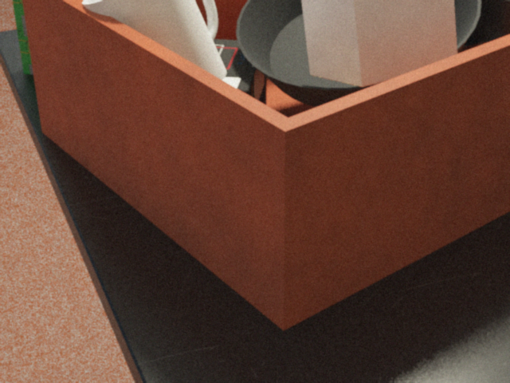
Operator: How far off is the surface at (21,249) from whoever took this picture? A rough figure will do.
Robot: 195 centimeters
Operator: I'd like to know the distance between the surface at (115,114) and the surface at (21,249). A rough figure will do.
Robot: 122 centimeters
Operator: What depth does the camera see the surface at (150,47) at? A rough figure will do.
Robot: 72 centimeters
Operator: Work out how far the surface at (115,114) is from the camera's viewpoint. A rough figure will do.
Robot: 80 centimeters
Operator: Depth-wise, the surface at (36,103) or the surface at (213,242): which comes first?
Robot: the surface at (213,242)
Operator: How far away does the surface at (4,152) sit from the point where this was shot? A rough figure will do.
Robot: 230 centimeters
